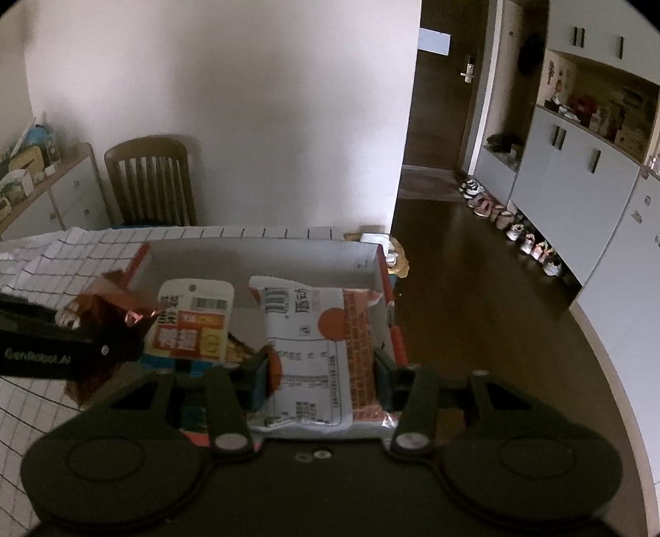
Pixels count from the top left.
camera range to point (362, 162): 109 centimeters.
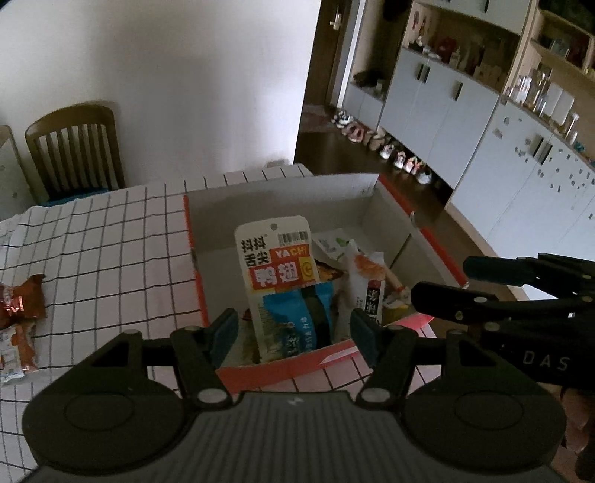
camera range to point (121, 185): 90 centimeters.
